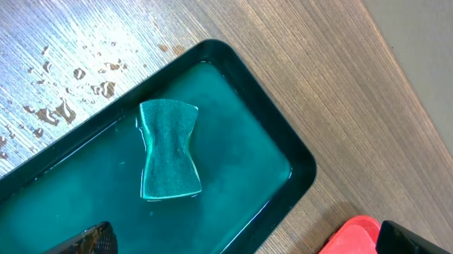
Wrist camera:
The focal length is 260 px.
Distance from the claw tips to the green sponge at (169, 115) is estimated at 17 cm.
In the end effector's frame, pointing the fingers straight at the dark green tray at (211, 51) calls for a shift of 4 cm left and 4 cm up.
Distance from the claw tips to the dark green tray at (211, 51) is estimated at 22 cm.
